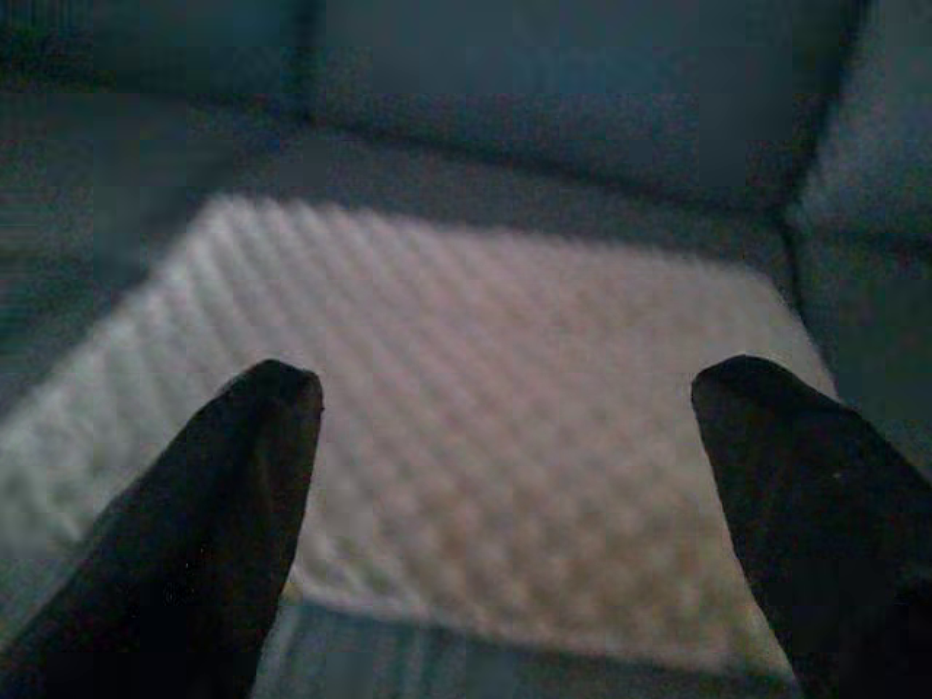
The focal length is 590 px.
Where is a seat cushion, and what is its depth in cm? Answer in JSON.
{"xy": [690, 101], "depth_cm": 52.0}
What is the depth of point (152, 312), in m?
0.386
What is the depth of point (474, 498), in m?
0.291
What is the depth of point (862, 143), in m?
0.491
